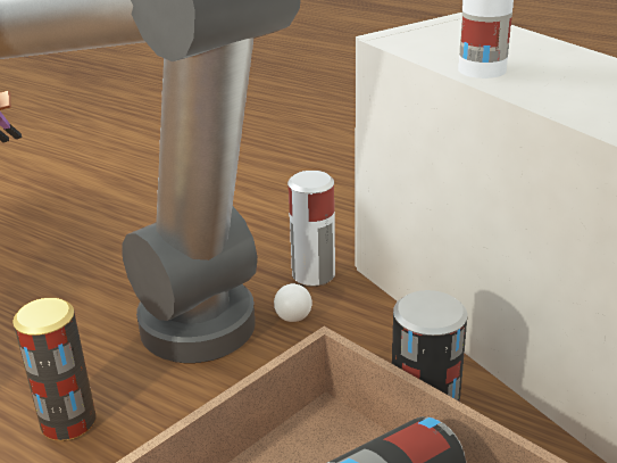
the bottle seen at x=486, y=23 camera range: 733 mm
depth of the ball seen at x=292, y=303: 901 mm
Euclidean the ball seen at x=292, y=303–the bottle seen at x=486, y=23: 360 mm
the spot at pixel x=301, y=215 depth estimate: 936 mm
